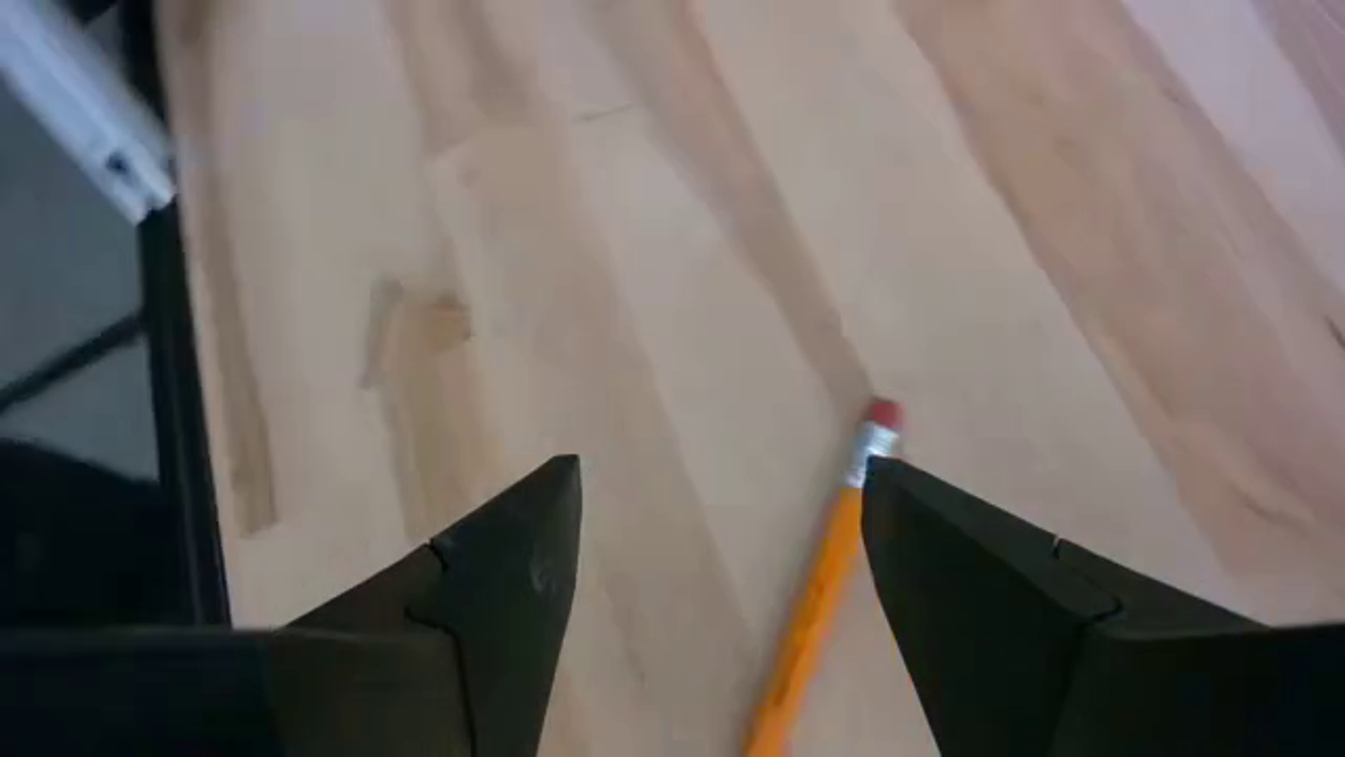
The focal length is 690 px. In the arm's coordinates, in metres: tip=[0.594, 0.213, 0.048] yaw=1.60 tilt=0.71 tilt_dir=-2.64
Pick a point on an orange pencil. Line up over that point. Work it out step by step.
Orange pencil: at (879, 432)
Spot straight below the gripper: (791, 508)
Gap right in the picture ~ 0.020 m
Gap up in the picture ~ 0.015 m
Picture right, in the arm's axes = (cos(yaw), sin(yaw)) = (cos(1.60), sin(1.60)) = (-0.029, 1.000)
Picture up, in the arm's axes = (-sin(yaw), cos(yaw)) = (-1.000, -0.029)
Move = gap right * picture right + gap up * picture up = 0.020 * (-0.029, 1.000) + 0.015 * (-1.000, -0.029) = (-0.016, 0.020) m
Target = tip + move = (0.594, 0.213) + (-0.016, 0.020) = (0.578, 0.233) m
Length of the move = sqrt((-0.016)**2 + 0.020**2) = 0.026 m
Lined up before the move (within 0.02 m)? 0.026 >= 0.02, so no
